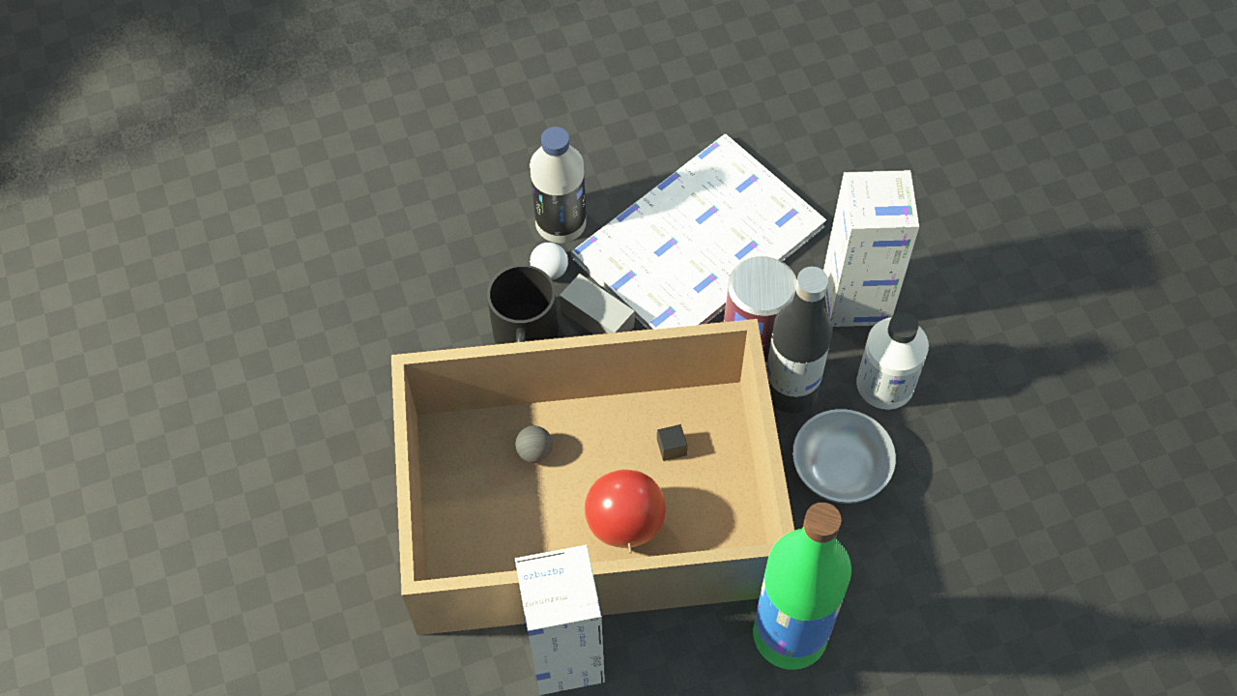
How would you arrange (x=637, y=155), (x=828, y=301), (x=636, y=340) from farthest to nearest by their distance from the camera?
(x=637, y=155)
(x=828, y=301)
(x=636, y=340)

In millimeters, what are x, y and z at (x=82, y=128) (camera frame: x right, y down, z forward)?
(-652, -267, 1880)

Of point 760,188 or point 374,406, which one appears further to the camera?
point 760,188

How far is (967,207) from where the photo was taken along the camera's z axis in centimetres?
181.6

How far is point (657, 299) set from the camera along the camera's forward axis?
1.741 meters

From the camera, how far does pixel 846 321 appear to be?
1.729 metres

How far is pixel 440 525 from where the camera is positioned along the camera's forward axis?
1.624 meters

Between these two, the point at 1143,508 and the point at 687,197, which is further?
the point at 687,197

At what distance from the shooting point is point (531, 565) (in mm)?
1392

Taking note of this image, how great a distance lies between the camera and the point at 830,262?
1.710m

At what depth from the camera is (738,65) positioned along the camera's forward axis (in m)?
1.920

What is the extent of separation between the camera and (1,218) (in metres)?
1.817

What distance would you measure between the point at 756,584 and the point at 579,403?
0.953 feet

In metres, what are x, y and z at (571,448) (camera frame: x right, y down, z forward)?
(-0.051, 0.108, 1.666)

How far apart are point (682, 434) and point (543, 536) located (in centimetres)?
18.2

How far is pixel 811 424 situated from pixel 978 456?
0.606 feet

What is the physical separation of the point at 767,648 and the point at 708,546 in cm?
13.4
